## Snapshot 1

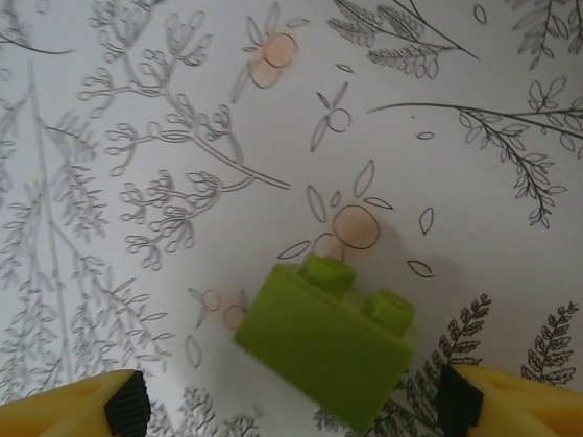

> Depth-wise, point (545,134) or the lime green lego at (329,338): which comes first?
lime green lego at (329,338)
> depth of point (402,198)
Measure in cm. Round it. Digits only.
11
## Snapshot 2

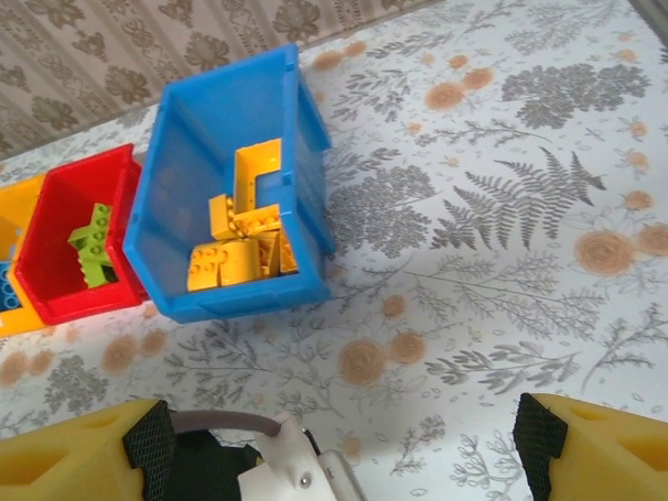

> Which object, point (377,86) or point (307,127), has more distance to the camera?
point (377,86)
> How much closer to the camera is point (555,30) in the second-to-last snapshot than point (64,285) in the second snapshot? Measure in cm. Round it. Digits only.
38
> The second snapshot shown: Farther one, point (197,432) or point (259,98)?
point (259,98)
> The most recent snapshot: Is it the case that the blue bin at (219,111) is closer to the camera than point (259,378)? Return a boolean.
false
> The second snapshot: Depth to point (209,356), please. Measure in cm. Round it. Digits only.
41
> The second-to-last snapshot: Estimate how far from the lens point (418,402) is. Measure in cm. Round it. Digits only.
10
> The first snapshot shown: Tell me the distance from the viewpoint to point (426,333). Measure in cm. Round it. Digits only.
10
